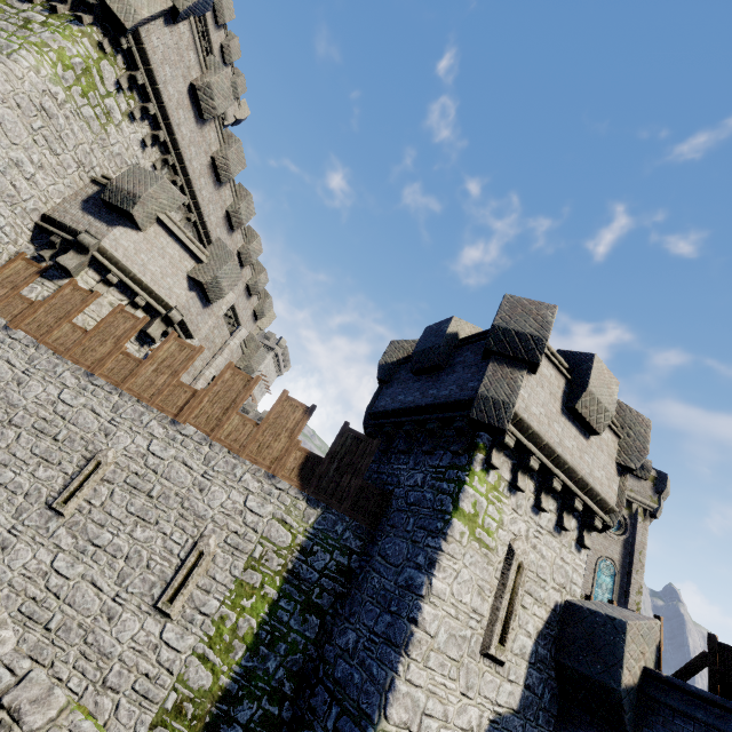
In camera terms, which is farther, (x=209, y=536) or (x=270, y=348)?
(x=270, y=348)

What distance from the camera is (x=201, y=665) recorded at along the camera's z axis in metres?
7.69

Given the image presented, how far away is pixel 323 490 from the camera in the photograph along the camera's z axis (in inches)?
376

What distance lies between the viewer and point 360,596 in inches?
320

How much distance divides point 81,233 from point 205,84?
26.7ft

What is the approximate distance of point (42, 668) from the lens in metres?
7.41

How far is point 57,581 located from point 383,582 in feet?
23.6

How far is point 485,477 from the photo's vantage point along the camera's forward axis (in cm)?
828

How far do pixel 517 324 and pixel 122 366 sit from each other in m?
11.0

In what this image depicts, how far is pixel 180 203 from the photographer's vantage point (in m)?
13.9

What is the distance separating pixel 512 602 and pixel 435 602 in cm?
217

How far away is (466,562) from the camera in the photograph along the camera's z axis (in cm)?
754

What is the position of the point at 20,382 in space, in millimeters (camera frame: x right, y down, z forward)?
(-9505, 456, 10055)

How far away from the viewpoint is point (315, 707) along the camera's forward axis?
7156mm

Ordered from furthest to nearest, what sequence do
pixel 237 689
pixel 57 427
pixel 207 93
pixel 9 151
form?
pixel 207 93 > pixel 9 151 > pixel 57 427 > pixel 237 689

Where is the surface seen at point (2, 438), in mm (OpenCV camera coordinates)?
(-9263, 1853, 9336)

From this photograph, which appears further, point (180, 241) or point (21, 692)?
point (180, 241)

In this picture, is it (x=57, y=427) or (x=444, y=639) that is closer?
(x=444, y=639)

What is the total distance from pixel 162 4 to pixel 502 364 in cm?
1602

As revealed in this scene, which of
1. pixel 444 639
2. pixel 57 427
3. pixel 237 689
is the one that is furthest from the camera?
pixel 57 427

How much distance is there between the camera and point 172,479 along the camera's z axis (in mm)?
9305

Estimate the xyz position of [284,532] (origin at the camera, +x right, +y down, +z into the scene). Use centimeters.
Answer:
(-201, 410, 902)

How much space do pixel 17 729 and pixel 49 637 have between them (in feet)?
4.50
